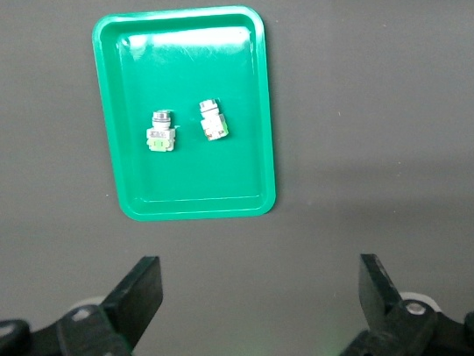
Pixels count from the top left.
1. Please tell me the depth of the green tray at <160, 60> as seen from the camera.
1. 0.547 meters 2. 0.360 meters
1
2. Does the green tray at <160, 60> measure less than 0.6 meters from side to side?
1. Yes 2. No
1
